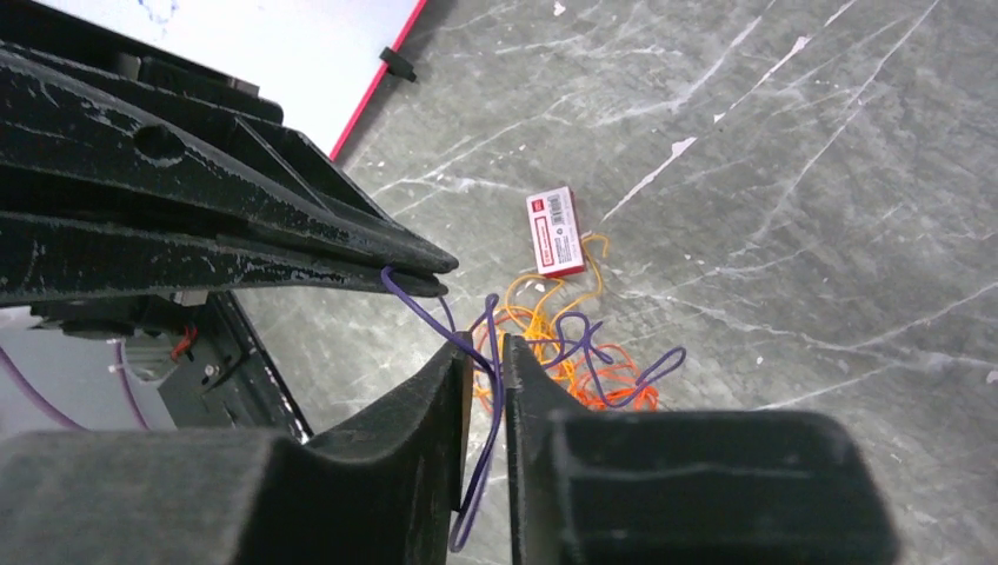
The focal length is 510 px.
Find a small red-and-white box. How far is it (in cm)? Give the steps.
Location: (552, 217)
Edges: (548, 191), (563, 276)
Apparent size = sqrt((563 - 548)**2 + (276 - 191)**2) = 86 px
Actual size ~ 7.3 cm
Depth = focal length * actual size / apparent size = 510 * 7.3 / 86 = 43.3 cm
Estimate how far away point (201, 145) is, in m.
0.122
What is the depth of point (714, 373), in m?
0.386
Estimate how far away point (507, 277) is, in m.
0.448
